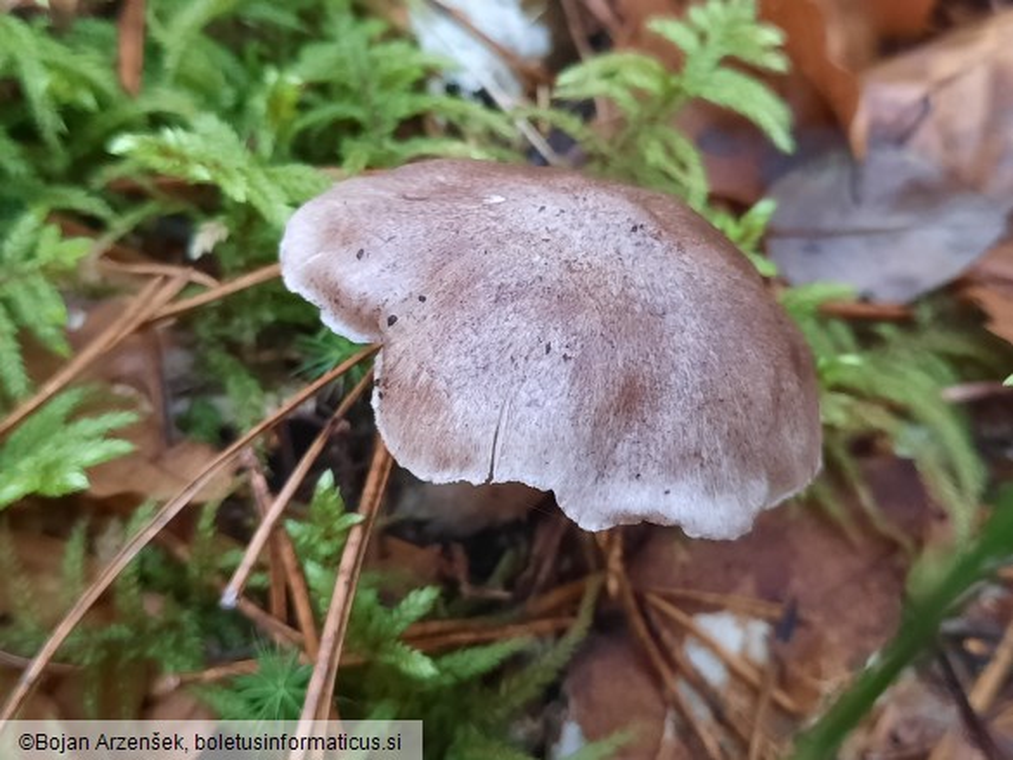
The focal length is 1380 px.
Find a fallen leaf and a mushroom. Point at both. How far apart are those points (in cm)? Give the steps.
Fallen leaf: at (880, 224), depth ~ 18.9 cm
Mushroom: at (561, 343), depth ~ 14.2 cm
Gap across the image ~ 4.9 cm
Depth gap = 18.9 - 14.2 = 4.7 cm
Total distance = sqrt(gap across the image**2 + depth gap**2) = sqrt(4.9**2 + 4.7**2) = 6.8 cm
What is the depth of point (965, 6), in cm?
20.7
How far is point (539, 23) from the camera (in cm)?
21.4
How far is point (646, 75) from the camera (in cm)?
18.8
